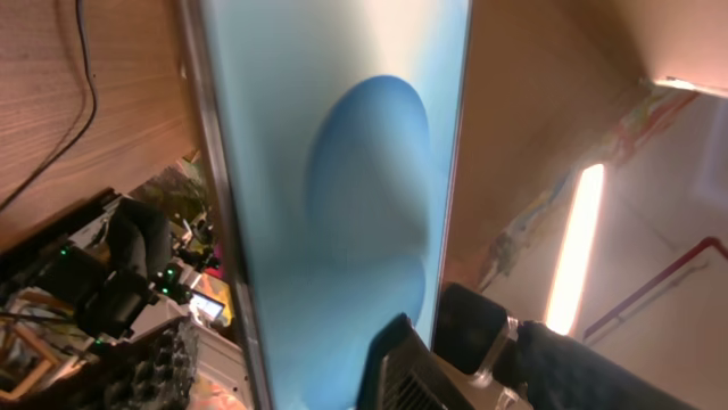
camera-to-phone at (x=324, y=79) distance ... 6 centimeters
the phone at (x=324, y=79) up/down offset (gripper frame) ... up by 6 centimeters
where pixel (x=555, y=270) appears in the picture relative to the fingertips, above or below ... above
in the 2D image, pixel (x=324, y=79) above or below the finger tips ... above
